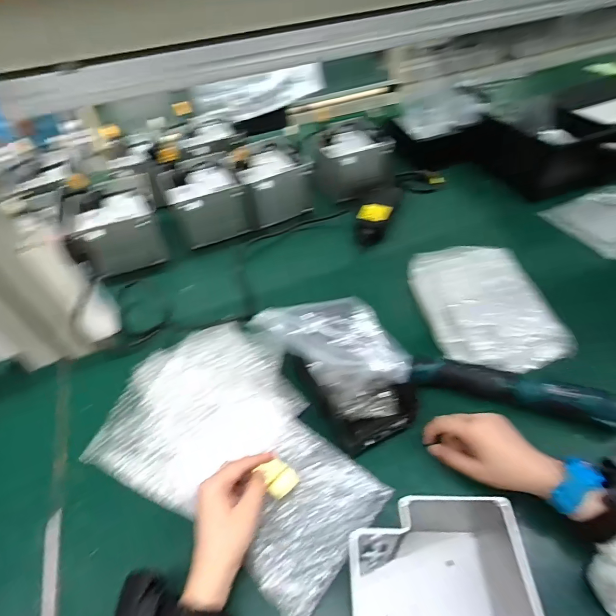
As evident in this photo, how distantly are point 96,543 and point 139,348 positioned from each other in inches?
10.10

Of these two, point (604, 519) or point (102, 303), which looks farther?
point (102, 303)

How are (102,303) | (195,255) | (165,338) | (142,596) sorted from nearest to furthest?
(142,596), (102,303), (165,338), (195,255)

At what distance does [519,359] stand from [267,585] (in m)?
0.41

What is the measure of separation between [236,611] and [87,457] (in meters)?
0.25

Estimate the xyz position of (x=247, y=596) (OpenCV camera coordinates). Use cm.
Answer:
(-5.7, 27.0, 35.8)

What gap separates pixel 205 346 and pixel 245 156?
1.362 ft

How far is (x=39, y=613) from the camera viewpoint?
0.37 m

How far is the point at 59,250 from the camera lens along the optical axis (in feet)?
1.52

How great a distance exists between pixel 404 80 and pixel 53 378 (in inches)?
62.21

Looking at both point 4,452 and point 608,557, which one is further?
point 4,452

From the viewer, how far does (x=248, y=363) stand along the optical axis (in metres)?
0.53

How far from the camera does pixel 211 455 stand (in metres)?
0.45

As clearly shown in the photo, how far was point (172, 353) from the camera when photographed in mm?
555

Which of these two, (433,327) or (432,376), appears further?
(433,327)

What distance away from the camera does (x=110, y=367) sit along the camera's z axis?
0.56m

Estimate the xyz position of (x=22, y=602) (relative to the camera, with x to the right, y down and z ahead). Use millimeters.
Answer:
(-286, 294, 382)

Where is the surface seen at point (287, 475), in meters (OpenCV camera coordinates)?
(-0.022, 0.178, 0.406)

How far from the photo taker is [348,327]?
39.7cm

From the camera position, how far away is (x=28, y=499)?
451 millimetres

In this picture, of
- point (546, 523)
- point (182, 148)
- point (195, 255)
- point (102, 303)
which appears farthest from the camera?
point (182, 148)

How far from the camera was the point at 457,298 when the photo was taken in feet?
1.96

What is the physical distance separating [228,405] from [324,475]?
0.482 ft
